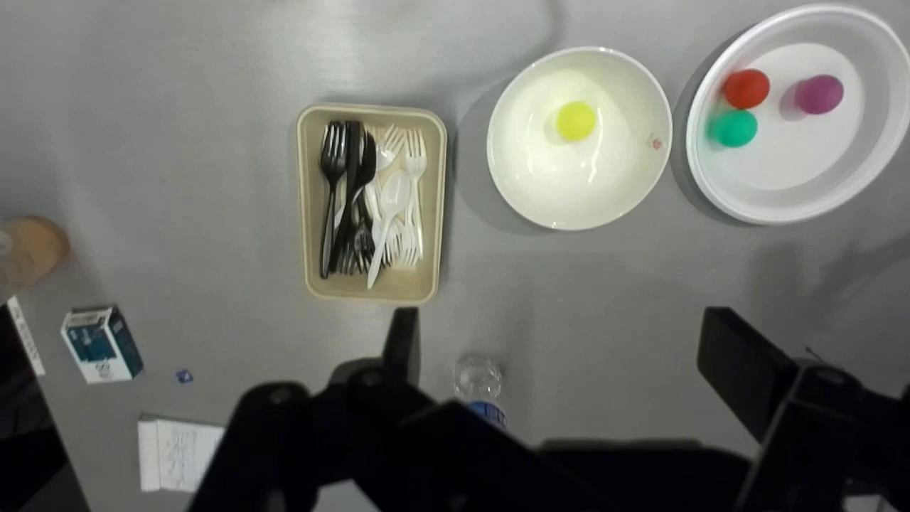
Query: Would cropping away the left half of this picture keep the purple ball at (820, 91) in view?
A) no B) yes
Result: B)
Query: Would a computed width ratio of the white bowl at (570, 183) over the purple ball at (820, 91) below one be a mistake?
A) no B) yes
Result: B)
